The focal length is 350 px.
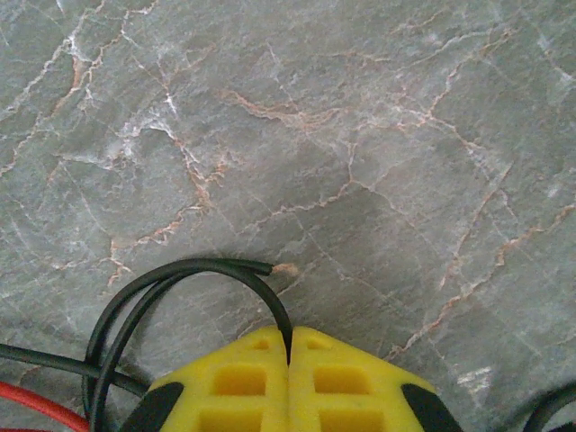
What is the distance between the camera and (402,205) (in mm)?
90

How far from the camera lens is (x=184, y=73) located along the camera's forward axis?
0.094 meters

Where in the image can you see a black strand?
(193,268)

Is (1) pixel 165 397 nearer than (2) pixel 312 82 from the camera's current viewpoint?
Yes

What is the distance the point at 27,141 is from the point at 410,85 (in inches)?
4.17

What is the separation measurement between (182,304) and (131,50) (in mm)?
70

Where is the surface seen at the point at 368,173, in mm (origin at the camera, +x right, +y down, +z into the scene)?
(20, -10, 91)

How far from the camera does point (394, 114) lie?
90mm

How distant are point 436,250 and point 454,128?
31 mm

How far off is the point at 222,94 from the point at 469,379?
0.325 ft

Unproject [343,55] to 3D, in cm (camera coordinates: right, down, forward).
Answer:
(1.3, -4.1, 9.0)

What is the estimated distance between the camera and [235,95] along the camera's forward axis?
0.093 meters

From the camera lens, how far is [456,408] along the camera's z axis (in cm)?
9.2

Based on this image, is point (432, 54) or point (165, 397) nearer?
point (165, 397)

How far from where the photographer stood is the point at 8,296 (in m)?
0.101

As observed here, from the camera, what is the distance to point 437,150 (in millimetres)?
89

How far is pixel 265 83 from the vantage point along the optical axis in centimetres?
9.2
